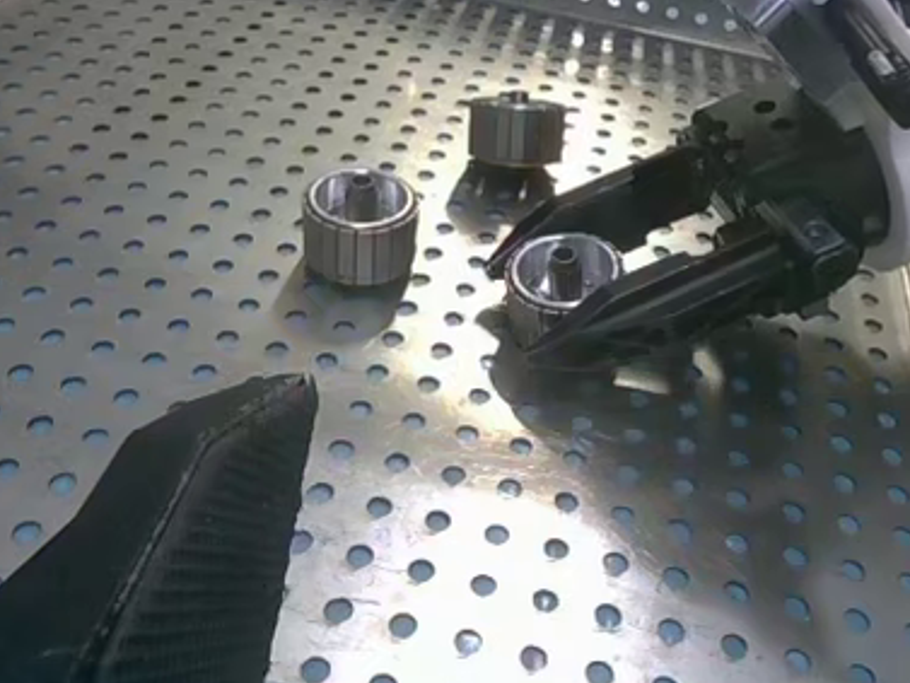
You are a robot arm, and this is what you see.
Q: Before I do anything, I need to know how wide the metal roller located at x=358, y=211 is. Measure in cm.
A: Approx. 3cm
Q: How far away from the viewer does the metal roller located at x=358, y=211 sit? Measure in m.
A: Approx. 0.29m
